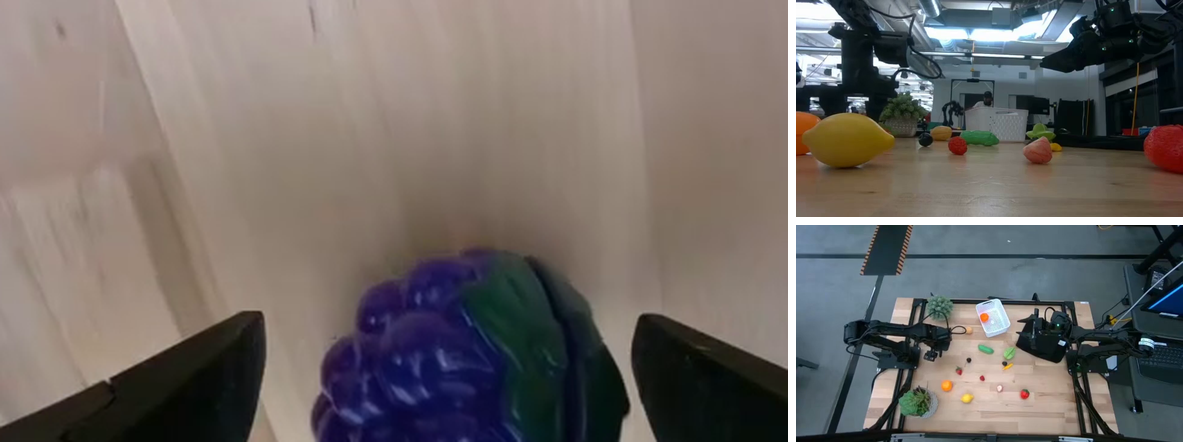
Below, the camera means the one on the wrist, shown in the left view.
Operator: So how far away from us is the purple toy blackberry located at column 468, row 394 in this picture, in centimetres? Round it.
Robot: about 8 centimetres
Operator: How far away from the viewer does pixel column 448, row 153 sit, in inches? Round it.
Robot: about 4 inches
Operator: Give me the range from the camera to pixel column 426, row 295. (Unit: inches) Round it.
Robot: about 4 inches
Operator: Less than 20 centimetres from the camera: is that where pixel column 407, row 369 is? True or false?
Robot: true
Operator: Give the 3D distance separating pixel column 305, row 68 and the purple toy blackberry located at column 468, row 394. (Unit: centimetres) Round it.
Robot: about 7 centimetres
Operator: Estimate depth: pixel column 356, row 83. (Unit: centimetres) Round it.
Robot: about 11 centimetres
